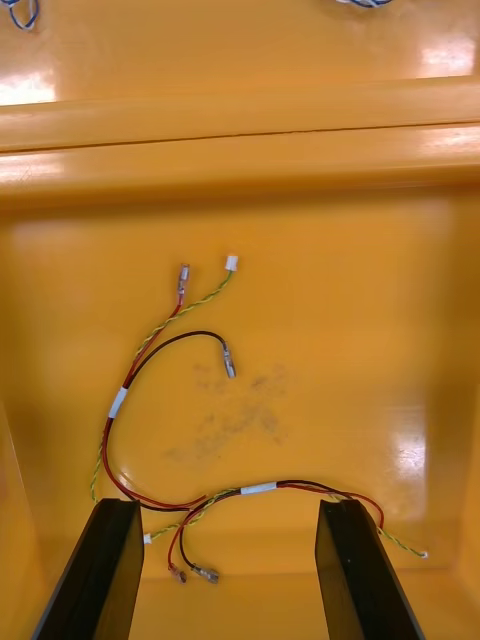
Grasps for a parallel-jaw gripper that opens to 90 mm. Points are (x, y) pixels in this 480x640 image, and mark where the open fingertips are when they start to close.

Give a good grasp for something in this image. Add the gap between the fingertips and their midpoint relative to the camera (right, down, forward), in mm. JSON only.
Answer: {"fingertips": [[159, 276], [206, 287]], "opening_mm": 27, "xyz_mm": [-27, -21, 221]}

